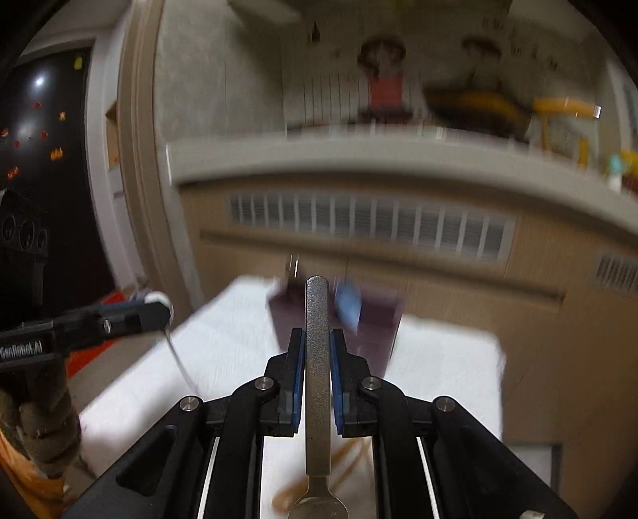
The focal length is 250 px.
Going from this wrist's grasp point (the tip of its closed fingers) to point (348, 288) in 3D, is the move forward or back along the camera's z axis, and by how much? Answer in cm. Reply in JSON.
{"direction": "forward", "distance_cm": 21.3}

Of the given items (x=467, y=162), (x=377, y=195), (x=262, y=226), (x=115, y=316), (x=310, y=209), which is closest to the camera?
(x=115, y=316)

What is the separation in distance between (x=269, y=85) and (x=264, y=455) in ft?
3.727

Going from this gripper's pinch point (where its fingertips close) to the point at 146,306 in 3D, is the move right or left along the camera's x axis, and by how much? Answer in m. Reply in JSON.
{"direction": "left", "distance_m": 0.090}

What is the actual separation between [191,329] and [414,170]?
49.0 cm

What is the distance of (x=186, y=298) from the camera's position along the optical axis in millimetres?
685

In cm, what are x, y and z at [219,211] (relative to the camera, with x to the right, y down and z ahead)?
(-23.9, -14.2, 55.3)

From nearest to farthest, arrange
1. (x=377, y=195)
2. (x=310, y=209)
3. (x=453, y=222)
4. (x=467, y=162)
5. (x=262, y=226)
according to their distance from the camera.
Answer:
(x=467, y=162) → (x=453, y=222) → (x=377, y=195) → (x=310, y=209) → (x=262, y=226)

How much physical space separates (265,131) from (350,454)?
1.019 m

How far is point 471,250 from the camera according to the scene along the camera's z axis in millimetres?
334

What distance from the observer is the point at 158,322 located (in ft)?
0.354

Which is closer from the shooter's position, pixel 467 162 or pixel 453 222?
pixel 467 162

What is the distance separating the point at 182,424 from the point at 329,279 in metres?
0.443

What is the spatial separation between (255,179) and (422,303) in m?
0.402

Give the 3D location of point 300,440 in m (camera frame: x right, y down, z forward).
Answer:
(-0.021, 0.205, 0.245)

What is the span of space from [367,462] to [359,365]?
218 millimetres

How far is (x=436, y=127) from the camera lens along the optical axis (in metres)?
0.688

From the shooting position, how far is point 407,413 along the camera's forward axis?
0.063 meters

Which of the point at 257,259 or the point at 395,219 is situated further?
the point at 257,259

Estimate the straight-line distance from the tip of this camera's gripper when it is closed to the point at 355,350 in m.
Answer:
0.191

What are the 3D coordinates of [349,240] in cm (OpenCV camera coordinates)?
(5.7, -5.3, 43.0)

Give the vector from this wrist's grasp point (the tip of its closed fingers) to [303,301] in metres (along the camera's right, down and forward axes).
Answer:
(-0.024, 0.012, 0.252)

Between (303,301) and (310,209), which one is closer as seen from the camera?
(303,301)

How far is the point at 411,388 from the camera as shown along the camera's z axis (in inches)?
11.80

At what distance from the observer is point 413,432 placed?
0.055m

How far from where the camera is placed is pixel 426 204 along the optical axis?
34.2 cm

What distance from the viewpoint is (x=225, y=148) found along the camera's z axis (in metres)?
0.435
